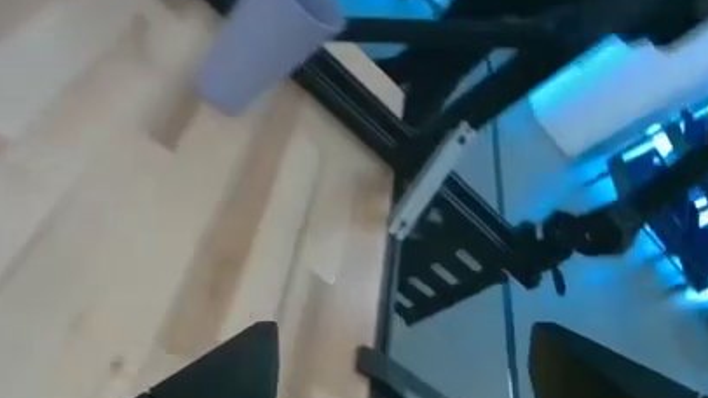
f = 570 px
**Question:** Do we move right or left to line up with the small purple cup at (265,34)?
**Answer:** Left

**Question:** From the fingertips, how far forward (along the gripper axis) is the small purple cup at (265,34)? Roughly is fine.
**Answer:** About 0.39 m

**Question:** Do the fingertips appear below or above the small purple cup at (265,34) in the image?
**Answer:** Below

